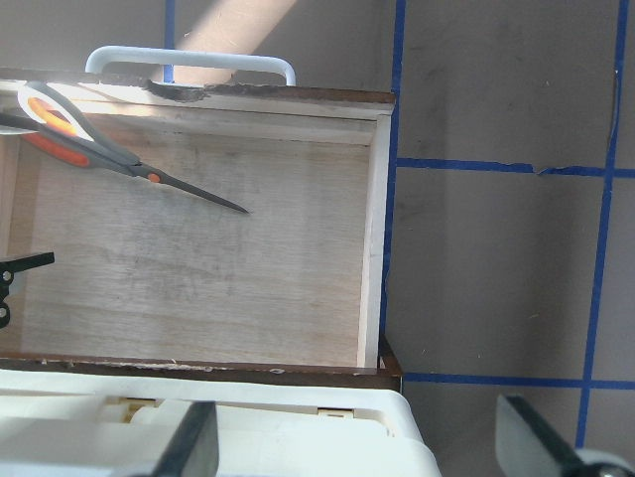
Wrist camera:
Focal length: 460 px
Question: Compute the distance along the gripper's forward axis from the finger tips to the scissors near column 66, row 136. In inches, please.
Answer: Approximately 8 inches

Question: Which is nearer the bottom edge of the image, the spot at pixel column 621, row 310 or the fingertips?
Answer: The fingertips

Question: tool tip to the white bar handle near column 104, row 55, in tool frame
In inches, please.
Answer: Left: 7 inches, then up: 7 inches, then forward: 9 inches

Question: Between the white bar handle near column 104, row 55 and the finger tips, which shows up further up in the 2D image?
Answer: The white bar handle near column 104, row 55

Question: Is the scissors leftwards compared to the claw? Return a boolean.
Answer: True

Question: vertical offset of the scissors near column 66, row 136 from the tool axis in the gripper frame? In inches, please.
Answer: Up: 5 inches

